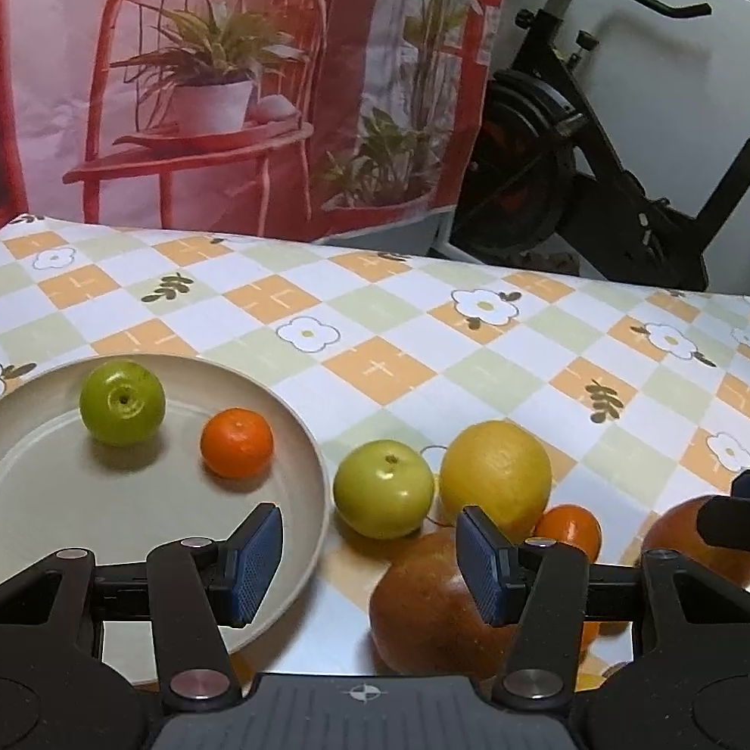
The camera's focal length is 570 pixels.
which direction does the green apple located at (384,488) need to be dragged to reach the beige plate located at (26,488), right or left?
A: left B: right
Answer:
A
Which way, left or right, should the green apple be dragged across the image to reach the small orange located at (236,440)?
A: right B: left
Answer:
B
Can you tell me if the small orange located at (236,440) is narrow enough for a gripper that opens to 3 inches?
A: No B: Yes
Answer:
B
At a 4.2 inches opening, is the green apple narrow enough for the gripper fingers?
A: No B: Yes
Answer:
B
